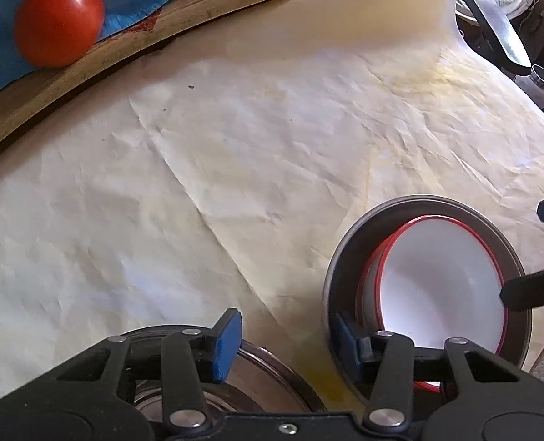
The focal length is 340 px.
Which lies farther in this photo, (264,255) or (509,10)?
(509,10)

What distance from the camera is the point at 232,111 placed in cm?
26.0

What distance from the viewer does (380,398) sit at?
62mm

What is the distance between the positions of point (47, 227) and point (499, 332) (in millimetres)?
306

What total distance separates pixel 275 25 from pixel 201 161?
0.149 m

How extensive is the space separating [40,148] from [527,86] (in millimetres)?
954

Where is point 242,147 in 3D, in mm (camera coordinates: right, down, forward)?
(-22, -54, 246)

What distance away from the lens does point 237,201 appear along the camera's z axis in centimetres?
22.7

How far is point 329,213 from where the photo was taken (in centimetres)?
22.3

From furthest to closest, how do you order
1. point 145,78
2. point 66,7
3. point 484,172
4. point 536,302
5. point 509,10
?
point 509,10, point 145,78, point 484,172, point 66,7, point 536,302

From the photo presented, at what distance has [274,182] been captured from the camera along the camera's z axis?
0.764 ft

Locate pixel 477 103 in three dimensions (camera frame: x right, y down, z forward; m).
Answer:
(0.197, -0.116, 0.271)

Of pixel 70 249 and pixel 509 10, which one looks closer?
pixel 70 249

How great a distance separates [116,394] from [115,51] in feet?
0.764

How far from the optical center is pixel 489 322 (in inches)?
5.86

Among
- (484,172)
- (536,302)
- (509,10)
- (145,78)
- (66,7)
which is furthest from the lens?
(509,10)

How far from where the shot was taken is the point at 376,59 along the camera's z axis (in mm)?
291

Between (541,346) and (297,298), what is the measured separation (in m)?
0.186

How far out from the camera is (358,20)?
0.935 ft

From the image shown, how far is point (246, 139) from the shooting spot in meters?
0.249

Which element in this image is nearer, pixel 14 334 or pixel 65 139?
pixel 14 334

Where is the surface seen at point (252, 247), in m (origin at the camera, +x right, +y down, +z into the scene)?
(-0.012, 0.017, 0.213)
